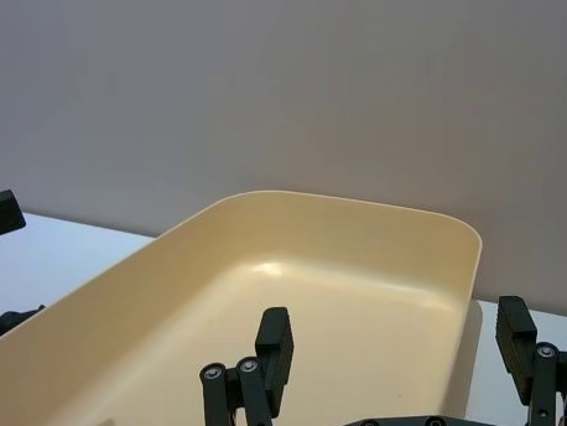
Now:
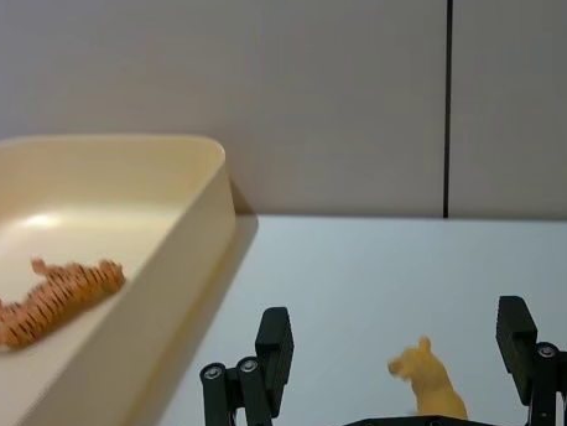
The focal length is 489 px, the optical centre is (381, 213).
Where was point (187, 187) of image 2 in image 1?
[419, 260]
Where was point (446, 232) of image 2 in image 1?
out of view
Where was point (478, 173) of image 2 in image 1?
out of view
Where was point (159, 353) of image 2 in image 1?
out of view
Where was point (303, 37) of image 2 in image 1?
out of view
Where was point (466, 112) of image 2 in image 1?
out of view
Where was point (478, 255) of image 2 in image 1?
out of view
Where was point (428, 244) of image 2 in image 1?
out of view
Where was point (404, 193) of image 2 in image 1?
out of view
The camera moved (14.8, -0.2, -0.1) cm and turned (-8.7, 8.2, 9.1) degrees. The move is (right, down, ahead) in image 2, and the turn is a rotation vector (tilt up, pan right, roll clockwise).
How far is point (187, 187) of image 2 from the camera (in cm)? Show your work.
Same point in image 1: (419, 260)
Lens distortion: small
Corrected for the turn = (419, 260) rotated by (8.7, -8.2, -9.1) degrees = (350, 185)
Disparity in x = 350 - 187 = 163 px
Pixels from centre = 350 - 381 = -31 px
Depth = (focal length * move right - pixels from centre * move ahead) / disparity = (489 * 14.8 - (-31) * (-0.1)) / 163 = (7237.2 - 3.1) / 163 = 7234.1 / 163 = 44.4 cm
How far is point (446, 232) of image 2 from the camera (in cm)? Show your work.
Same point in image 1: out of view, so can't triangulate
Estimated depth: about 43.0 cm
